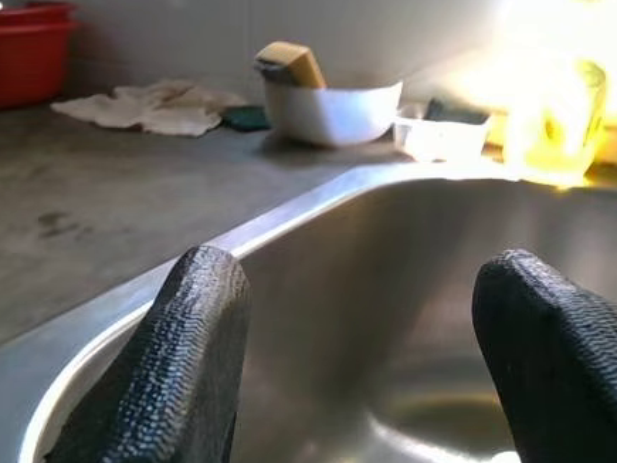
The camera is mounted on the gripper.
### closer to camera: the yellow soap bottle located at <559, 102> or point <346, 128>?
The yellow soap bottle located at <559, 102>.

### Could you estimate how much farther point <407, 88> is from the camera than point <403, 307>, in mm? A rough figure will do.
92 millimeters.

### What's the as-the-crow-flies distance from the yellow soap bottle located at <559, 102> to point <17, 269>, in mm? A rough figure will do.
381 millimeters.

